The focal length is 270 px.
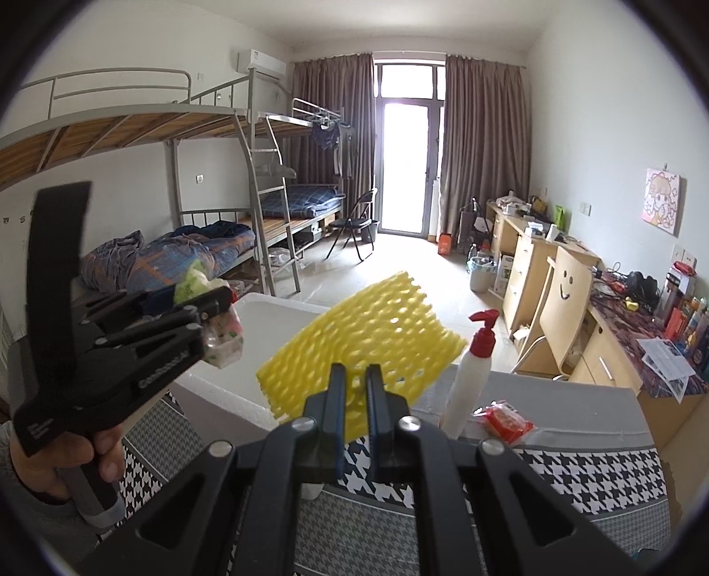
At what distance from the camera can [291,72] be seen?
286.9 cm

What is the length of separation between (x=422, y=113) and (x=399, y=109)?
1.045 feet

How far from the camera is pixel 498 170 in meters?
2.855

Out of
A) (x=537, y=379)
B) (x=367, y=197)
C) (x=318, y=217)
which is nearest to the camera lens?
(x=537, y=379)

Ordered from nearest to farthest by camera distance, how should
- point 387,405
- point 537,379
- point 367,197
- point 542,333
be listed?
1. point 387,405
2. point 537,379
3. point 542,333
4. point 367,197

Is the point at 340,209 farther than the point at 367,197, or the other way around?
the point at 340,209

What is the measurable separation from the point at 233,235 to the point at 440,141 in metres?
2.891

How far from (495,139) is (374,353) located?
3757 mm

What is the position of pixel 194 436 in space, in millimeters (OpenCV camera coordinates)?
(-235, 197, 312)

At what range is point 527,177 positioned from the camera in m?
2.714

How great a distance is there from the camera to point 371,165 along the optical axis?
10.778ft

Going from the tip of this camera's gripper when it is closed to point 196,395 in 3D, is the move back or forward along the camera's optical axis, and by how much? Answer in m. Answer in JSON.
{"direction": "forward", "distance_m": 0.070}

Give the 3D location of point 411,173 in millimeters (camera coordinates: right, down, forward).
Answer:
(779, -1761, 3377)

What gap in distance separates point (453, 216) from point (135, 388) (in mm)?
3611

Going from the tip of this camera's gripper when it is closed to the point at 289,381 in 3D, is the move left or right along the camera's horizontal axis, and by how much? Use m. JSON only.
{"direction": "left", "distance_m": 0.034}

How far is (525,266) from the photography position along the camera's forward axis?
5.006 ft

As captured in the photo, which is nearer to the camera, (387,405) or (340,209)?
(387,405)

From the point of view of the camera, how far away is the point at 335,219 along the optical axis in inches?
137.72

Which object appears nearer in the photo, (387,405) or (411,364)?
(387,405)

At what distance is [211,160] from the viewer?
229.4 cm

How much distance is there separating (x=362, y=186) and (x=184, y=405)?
3621mm

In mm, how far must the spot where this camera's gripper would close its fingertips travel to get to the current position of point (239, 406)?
123

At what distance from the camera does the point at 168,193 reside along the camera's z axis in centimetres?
190.9

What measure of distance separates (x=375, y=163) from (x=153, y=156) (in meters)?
2.731

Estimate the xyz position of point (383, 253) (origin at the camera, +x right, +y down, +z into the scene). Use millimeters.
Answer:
(336, -575, 3166)

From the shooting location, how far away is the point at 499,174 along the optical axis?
287.5cm

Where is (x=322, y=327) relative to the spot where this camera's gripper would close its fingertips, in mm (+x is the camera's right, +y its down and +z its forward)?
(-17, -24, 4)
